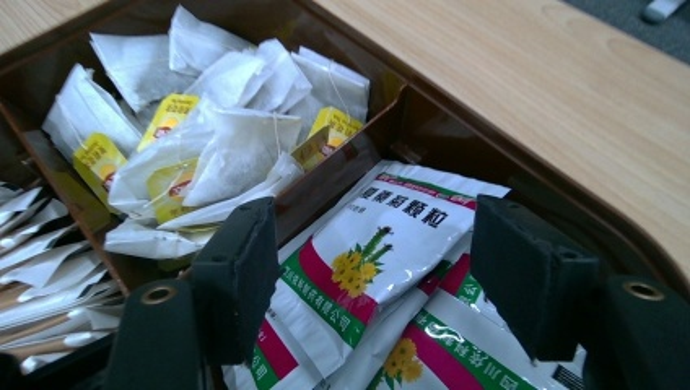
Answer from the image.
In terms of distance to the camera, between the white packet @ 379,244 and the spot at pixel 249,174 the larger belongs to the spot at pixel 249,174.
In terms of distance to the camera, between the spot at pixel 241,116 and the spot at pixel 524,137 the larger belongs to the spot at pixel 524,137.
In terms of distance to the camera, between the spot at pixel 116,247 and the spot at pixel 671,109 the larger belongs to the spot at pixel 671,109.
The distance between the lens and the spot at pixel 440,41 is 233 mm.
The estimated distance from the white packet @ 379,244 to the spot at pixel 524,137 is 128 mm.
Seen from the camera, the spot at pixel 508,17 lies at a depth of 241 mm.
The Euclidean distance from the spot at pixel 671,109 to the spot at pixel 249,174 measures 240 mm.
